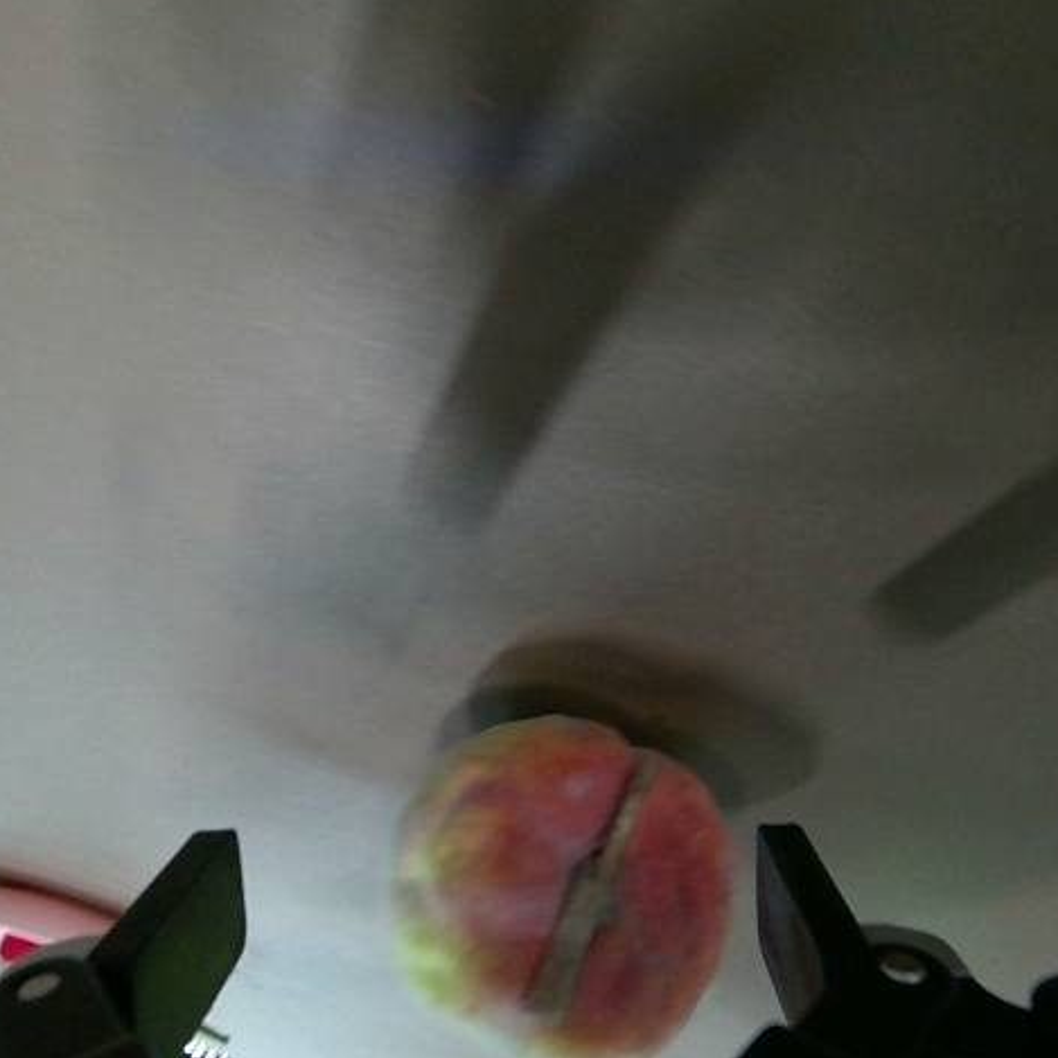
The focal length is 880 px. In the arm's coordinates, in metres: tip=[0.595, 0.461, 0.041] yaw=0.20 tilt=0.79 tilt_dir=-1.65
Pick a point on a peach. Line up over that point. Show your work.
Peach: pixel (565, 880)
Spot straight below the gripper: (557, 655)
Offset right in the image ~ 0.012 m
Offset up in the image ~ -0.016 m
Image right, in the arm's axes = (cos(yaw), sin(yaw)) = (cos(0.20), sin(0.20)) = (0.980, 0.199)
Image up, in the arm's axes = (-sin(yaw), cos(yaw)) = (-0.199, 0.980)
Move = offset right * image right + offset up * image up = 0.012 * (0.980, 0.199) + (-0.016) * (-0.199, 0.980) = (0.015, -0.013) m
Goal = tip + move = (0.595, 0.461) + (0.015, -0.013) = (0.610, 0.448) m
Length of the move = sqrt(0.015**2 + (-0.013)**2) = 0.01985 m
Lined up before the move (within 0.02 m)? 0.01985 < 0.02, so yes
